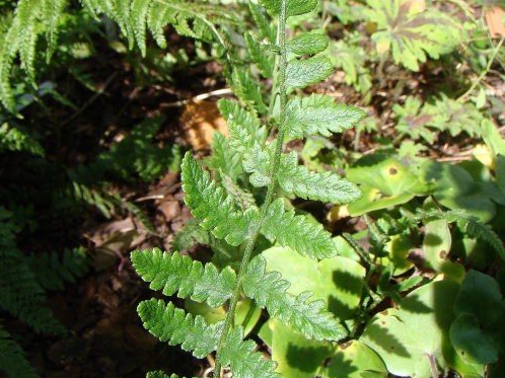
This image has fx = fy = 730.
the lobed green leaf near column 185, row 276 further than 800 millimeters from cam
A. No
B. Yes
A

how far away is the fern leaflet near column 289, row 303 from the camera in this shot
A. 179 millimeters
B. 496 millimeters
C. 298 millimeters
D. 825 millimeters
C

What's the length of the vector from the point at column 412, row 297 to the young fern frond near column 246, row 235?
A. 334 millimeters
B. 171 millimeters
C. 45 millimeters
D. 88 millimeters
B

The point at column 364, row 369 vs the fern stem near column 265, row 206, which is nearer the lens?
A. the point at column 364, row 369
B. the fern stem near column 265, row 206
B

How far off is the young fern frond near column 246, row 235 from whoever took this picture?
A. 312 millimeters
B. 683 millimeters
A

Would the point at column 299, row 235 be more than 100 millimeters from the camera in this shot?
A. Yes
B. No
A

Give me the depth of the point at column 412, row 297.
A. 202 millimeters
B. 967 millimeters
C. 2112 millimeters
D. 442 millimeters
D

